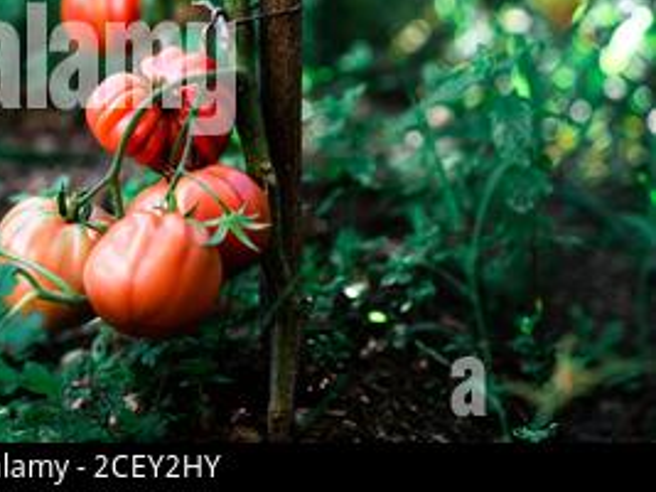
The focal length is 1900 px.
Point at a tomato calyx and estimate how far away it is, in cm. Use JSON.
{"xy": [40, 279], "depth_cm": 111.3}
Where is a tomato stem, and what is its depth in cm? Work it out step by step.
Location: (128, 134)
Edge pixels: (77, 210), (214, 70)
Size in the image = √((214 − 77)² + (210 − 70)²) = 196 px
Actual size ≈ 11.4 cm
Depth = focal length × actual size / size in the image = 1900 × 11.4 / 196 = 110.5 cm
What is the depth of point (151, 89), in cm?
112.4
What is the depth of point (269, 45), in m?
1.134
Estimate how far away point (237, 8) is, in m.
1.116
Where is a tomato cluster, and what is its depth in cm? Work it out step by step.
Location: (156, 225)
Edge pixels: (60, 328), (214, 62)
Size in the image = √((214 − 60)² + (328 − 62)²) = 307 px
Actual size ≈ 17.7 cm
Depth = focal length × actual size / size in the image = 1900 × 17.7 / 307 = 109.5 cm
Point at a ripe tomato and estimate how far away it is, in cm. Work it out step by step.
Location: (217, 205)
Edge pixels: (158, 183), (269, 234)
Size in the image = √((269 − 158)² + (234 − 183)²) = 122 px
Actual size ≈ 7.0 cm
Depth = focal length × actual size / size in the image = 1900 × 7.0 / 122 = 109.0 cm
